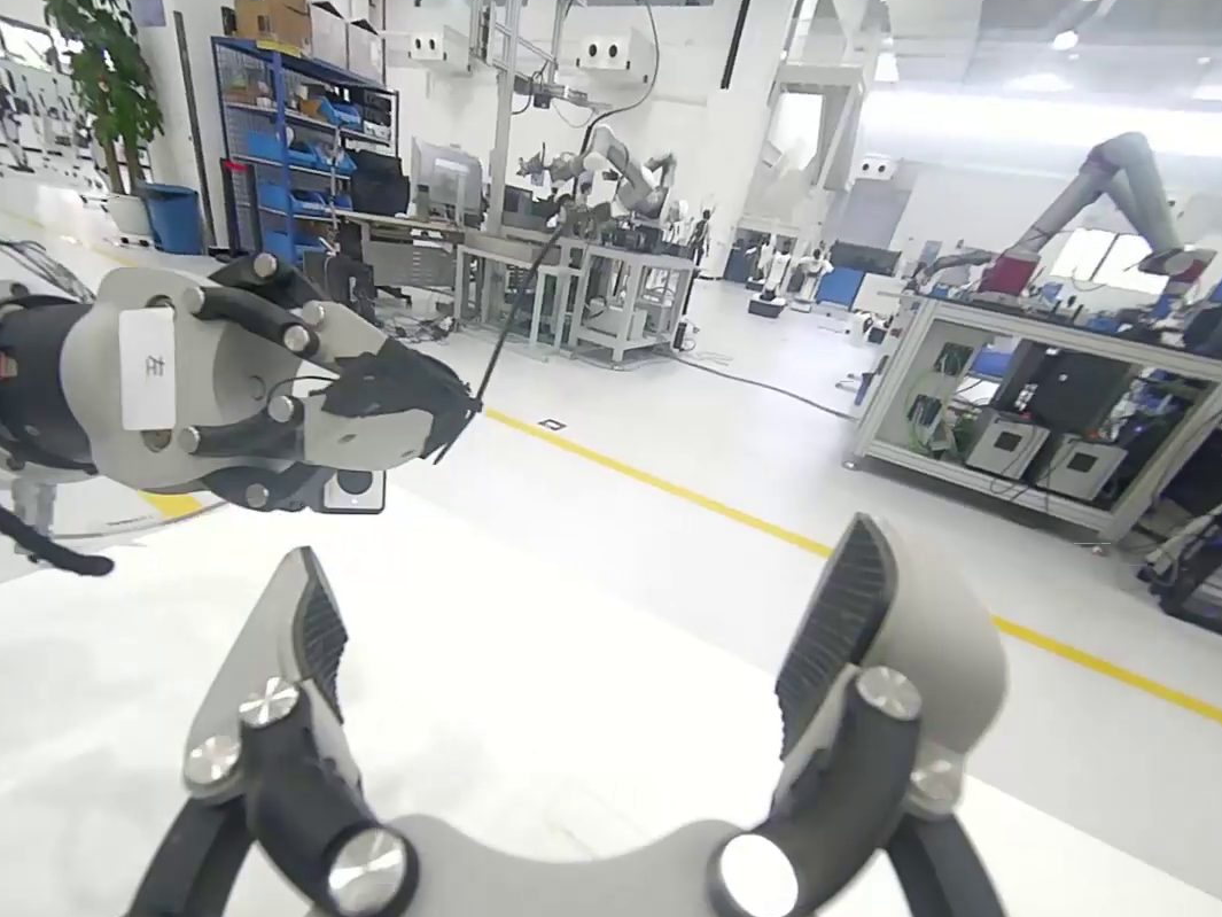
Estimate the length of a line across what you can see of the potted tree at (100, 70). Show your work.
Real size ≈ 55.4 cm
Endpoints: (71, 82), (142, 54)
Size in pixels = √((142 − 71)² + (82 − 54)²) = 76 px
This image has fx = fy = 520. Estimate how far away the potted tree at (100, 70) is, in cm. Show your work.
Depth = focal length × real size / size in pixels = 520 × 55.4 / 76 = 379.1 cm
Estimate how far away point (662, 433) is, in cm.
290.7
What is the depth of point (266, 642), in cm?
8.8
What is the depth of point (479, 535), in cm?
58.5
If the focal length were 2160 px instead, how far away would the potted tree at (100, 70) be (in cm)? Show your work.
Depth = focal length × real size / size in pixels = 2160 × 55.4 / 76 = 1574.5 cm
